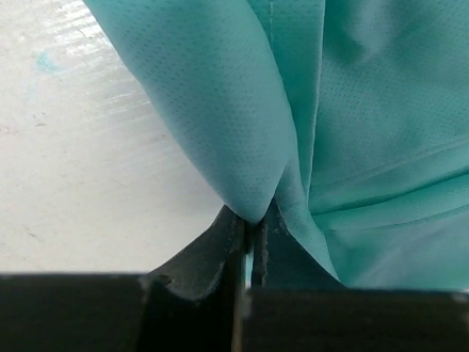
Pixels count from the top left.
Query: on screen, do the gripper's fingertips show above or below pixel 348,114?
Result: below
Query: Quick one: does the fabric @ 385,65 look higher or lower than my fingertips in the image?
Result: higher
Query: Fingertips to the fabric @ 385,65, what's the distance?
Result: 64 mm
